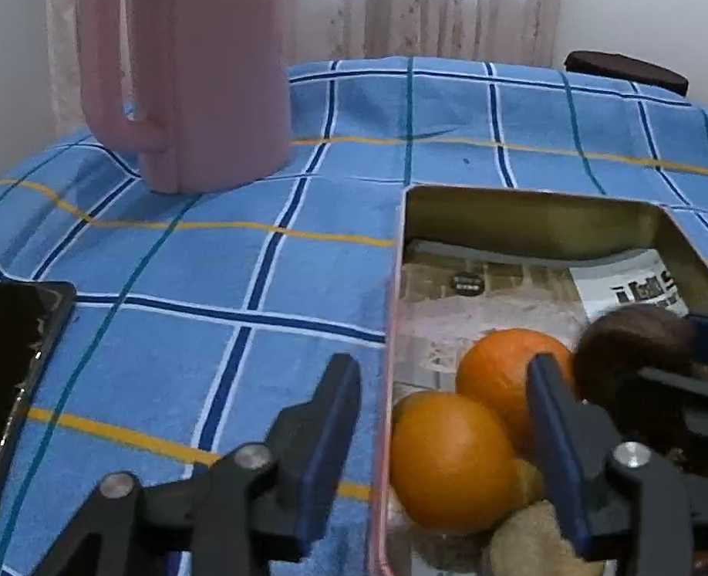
what depth is the tin at (686,251) at
(A) 19.7 centimetres
(B) 35.9 centimetres
Answer:
A
Tell me whether the spot at (155,222) is closer to the camera than the spot at (676,225).
(A) No
(B) Yes
Answer:
A
From the camera's point of view, which is nearer: the spot at (215,431) or the spot at (681,188)?
(A) the spot at (215,431)
(B) the spot at (681,188)
Answer:
A
Has the spot at (395,200) got more than 14 centimetres of space between it and the camera?
(A) Yes
(B) No
Answer:
A
Work out how far the spot at (155,187) is from the camera's viewpoint.
(A) 63.3 centimetres
(B) 34.1 centimetres
Answer:
B
What is the distance between the spot at (215,431) and the tin at (686,251), measured point to point?
(A) 11.8 centimetres
(B) 47.1 centimetres
(C) 23.6 centimetres
Answer:
C
